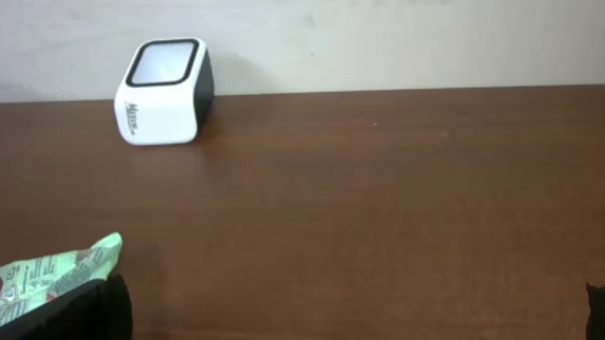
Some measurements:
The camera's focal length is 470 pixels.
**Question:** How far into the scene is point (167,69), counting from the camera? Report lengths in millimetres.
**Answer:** It's 558mm away.

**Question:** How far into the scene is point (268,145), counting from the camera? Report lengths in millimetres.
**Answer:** It's 528mm away.

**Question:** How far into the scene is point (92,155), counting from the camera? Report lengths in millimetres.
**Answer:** It's 549mm away.

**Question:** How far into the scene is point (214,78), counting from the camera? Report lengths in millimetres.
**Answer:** It's 658mm away.

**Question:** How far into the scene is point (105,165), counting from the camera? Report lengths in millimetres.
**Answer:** It's 526mm away.

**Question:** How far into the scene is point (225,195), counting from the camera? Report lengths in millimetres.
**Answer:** It's 451mm away.

